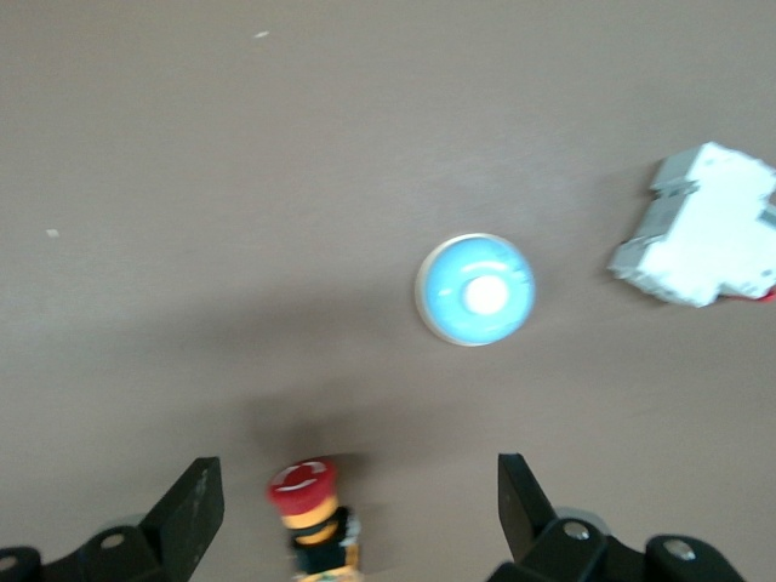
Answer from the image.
tip-to-white breaker block at (x=705, y=228) offset:
6.9 inches right, 3.3 inches up, 3.4 inches forward.
the red-capped button at (x=313, y=511) horizontal side vs hand:
Left.
Wrist-cam up/down from the gripper axis toward the red-capped button at (x=313, y=511):
Down.
